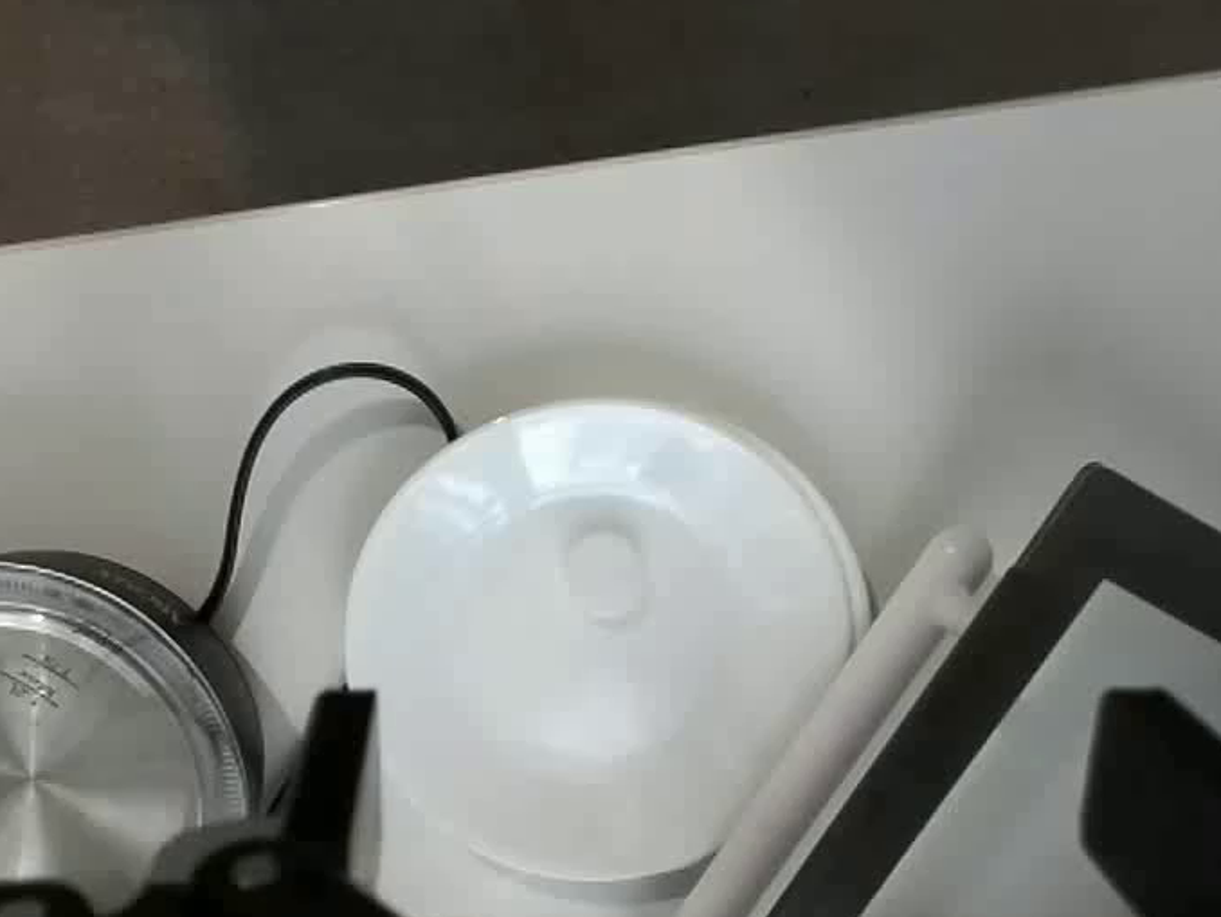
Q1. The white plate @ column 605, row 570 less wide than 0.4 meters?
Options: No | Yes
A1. Yes

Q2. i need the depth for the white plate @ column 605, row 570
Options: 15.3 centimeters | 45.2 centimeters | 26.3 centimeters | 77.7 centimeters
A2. 45.2 centimeters

